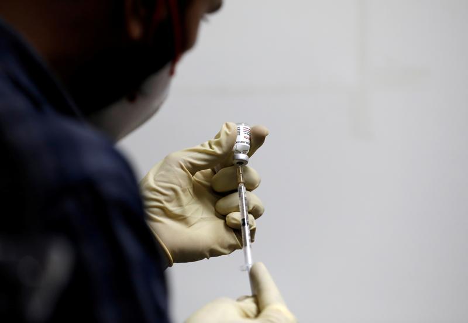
### What depth would a depth sensor at the camera report for the latex glove seen at (201, 198)?
~74.3 cm

### Report the depth value at the vaccine vial seen at (241, 144).
~70.1 cm

### What depth would a depth sensor at the camera report for the spot at (135, 61)?
~46.2 cm

